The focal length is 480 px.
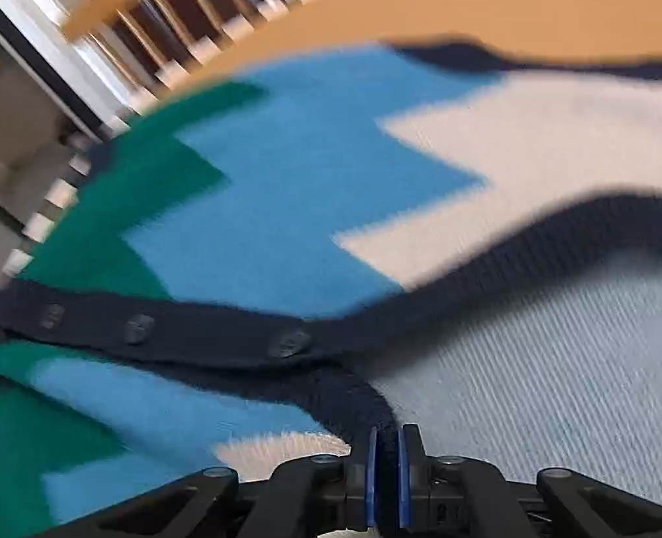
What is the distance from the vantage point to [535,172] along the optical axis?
0.735 ft

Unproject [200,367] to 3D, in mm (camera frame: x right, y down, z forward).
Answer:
(-62, 45, 222)

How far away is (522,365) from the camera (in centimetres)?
17.3

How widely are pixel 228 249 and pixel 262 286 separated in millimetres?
41

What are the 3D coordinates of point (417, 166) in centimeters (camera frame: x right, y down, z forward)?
(4.5, -5.5, 25.5)

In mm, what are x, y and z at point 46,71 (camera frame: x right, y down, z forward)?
(-1205, -851, 1671)

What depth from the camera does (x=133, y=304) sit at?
0.266 metres

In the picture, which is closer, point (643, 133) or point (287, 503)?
point (287, 503)

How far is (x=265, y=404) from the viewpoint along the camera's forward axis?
0.653ft

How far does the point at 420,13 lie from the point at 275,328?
1.023 ft

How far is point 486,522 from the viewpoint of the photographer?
0.216 feet

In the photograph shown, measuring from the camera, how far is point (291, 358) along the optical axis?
201mm

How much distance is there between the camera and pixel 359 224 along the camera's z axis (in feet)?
0.804

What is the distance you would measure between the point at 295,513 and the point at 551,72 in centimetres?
28.4

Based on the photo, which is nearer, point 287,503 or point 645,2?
point 287,503

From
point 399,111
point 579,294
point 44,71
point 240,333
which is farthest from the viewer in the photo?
point 44,71

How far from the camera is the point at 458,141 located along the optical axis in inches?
10.03

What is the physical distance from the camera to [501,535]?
0.062 m

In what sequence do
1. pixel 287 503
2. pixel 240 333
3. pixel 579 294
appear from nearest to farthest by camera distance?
pixel 287 503
pixel 579 294
pixel 240 333

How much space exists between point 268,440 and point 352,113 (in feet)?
0.676

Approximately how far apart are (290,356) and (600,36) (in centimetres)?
30.5

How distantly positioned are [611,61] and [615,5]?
0.112 meters
